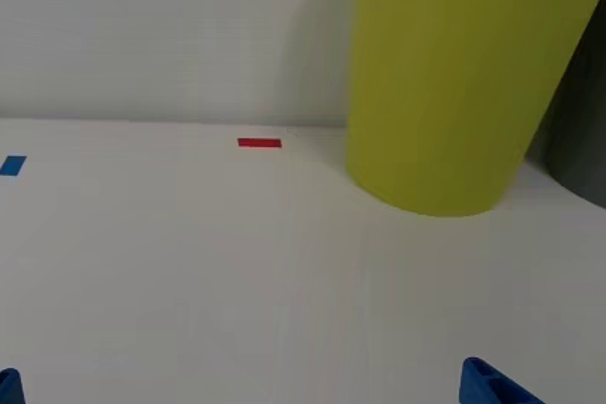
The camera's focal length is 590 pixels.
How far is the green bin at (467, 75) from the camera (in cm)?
44.9
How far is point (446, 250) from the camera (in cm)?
47.1
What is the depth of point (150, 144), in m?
0.600
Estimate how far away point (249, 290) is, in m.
0.422
